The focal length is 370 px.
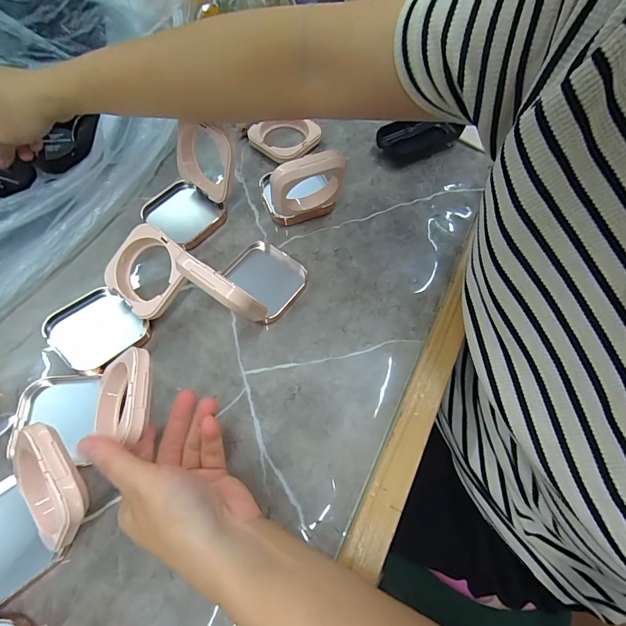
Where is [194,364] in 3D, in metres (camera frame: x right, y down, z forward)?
(-0.113, 0.049, 0.351)

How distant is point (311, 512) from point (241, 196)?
345mm

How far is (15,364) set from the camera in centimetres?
34.8

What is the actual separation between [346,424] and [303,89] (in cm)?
28.1

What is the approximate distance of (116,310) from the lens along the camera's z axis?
37.7 cm

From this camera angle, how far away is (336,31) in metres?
0.27

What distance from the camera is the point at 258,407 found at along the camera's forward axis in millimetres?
334

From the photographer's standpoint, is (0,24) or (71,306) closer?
(71,306)

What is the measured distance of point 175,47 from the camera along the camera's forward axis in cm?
28.8

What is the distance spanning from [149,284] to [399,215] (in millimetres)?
291

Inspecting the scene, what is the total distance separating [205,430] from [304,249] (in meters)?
0.22

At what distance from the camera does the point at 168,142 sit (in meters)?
0.45

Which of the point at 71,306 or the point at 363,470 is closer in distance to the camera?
the point at 363,470

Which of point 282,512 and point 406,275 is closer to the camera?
point 282,512

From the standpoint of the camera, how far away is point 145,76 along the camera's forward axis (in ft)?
0.99

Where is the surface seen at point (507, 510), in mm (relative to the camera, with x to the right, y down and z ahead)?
(170, 173, 323)

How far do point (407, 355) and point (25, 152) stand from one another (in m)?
0.44

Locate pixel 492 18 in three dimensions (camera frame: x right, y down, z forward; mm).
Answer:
(101, -165, 206)

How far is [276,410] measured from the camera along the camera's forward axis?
334mm

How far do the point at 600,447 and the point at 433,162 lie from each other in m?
0.37

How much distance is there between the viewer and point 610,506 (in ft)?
0.65

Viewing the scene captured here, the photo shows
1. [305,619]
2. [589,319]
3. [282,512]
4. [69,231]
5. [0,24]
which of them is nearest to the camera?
[305,619]

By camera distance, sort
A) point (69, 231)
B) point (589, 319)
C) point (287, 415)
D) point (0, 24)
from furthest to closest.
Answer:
point (0, 24), point (69, 231), point (287, 415), point (589, 319)
